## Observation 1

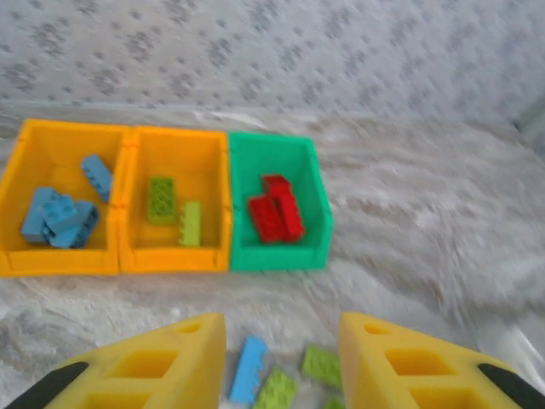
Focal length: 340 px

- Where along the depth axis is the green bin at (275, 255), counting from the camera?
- ~41 cm
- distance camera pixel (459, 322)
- ~46 cm
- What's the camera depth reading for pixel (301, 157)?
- ~48 cm
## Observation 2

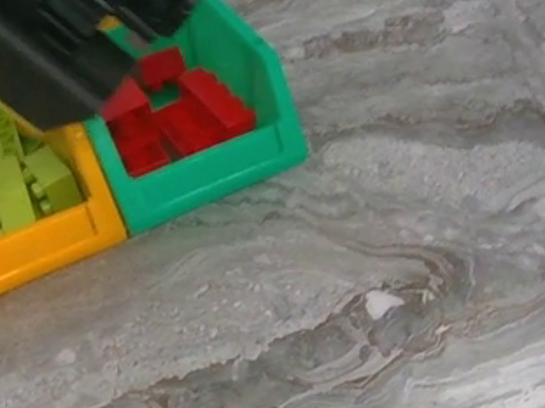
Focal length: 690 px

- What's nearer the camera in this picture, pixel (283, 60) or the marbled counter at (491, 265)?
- The marbled counter at (491, 265)
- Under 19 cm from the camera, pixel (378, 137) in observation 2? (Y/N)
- N
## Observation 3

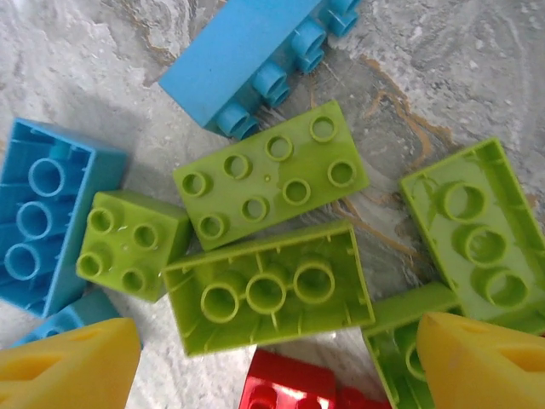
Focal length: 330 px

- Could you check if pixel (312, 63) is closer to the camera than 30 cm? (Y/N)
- Y
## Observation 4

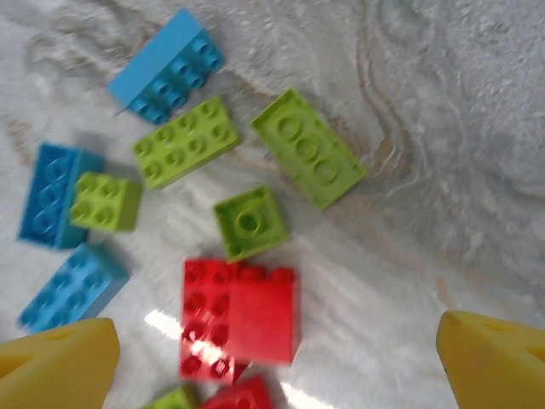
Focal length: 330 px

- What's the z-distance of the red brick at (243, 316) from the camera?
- ~16 cm
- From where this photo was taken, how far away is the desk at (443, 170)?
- ~18 cm
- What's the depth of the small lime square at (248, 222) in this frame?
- ~18 cm
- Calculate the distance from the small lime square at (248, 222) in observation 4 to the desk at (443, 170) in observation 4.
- ~11 cm
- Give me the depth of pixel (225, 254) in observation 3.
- ~11 cm
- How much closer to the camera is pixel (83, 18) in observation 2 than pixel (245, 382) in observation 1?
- 8 cm
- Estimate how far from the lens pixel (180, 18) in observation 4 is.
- ~18 cm
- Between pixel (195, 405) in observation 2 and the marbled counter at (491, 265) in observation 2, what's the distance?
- ~19 cm
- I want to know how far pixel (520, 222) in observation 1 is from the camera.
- ~59 cm
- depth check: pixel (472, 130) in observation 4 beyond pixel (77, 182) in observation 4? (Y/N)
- N
